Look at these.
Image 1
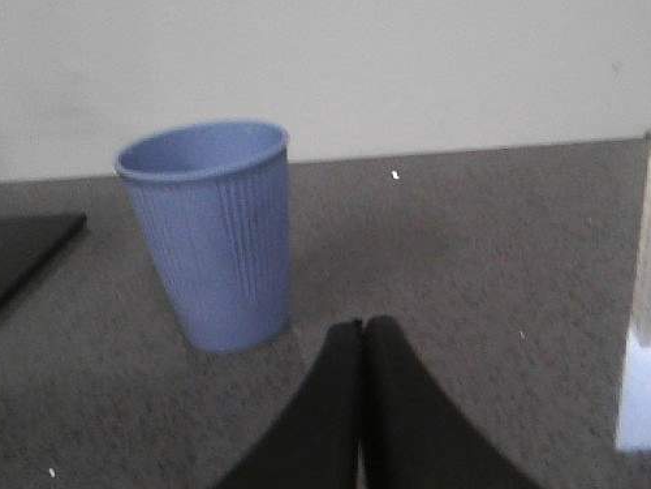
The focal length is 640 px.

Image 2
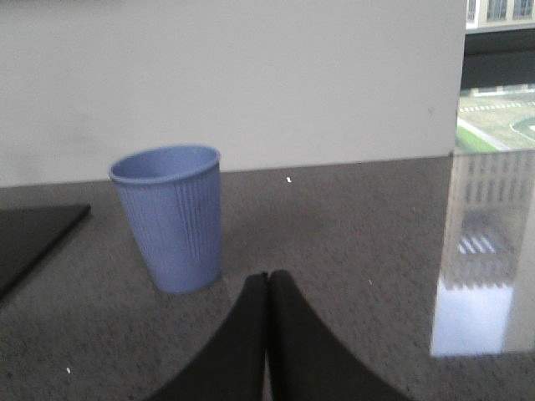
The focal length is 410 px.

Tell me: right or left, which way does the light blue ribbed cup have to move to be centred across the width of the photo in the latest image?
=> right
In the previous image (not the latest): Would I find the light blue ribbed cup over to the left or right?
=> left
